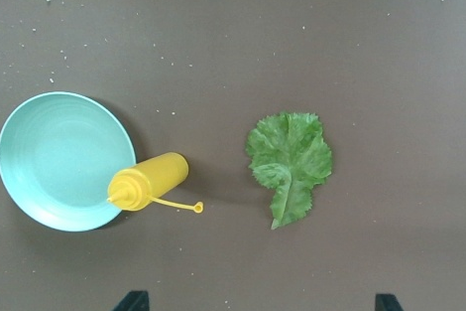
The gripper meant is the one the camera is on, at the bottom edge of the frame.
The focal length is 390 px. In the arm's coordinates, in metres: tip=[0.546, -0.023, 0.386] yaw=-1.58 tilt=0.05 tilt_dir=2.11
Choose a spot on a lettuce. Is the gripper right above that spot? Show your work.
Lettuce: at (290, 153)
Going straight down, the gripper lands at: (293, 166)
Gap right in the image: about -0.005 m
Gap up in the image: about 0.019 m
Image right, in the arm's axes = (cos(yaw), sin(yaw)) = (cos(-1.58), sin(-1.58)) = (-0.009, -1.000)
Image up, in the arm's axes = (-sin(yaw), cos(yaw)) = (1.000, -0.009)
Move = gap right * image right + gap up * image up = -0.005 * (-0.009, -1.000) + 0.019 * (1.000, -0.009) = (0.019, 0.005) m
New position = tip + move = (0.546, -0.023) + (0.019, 0.005) = (0.565, -0.018) m
Length of the move = sqrt(0.019^2 + 0.005^2) = 0.01965 m
Lined up (within 0.02 m)? 0.01965 < 0.02, so yes
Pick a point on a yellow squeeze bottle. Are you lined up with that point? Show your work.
Yellow squeeze bottle: at (137, 186)
Going straight down, the gripper lands at: (293, 166)
Gap right in the image: about -0.162 m
Gap up in the image: about 0.002 m
Image right, in the arm's axes = (cos(yaw), sin(yaw)) = (cos(-1.58), sin(-1.58)) = (-0.009, -1.000)
Image up, in the arm's axes = (-sin(yaw), cos(yaw)) = (1.000, -0.009)
Move = gap right * image right + gap up * image up = -0.162 * (-0.009, -1.000) + 0.002 * (1.000, -0.009) = (0.003, 0.162) m
New position = tip + move = (0.546, -0.023) + (0.003, 0.162) = (0.549, 0.139) m
Length of the move = sqrt(0.003^2 + 0.162^2) = 0.162 m
Lined up (within 0.02 m)? 0.162 >= 0.02, so no
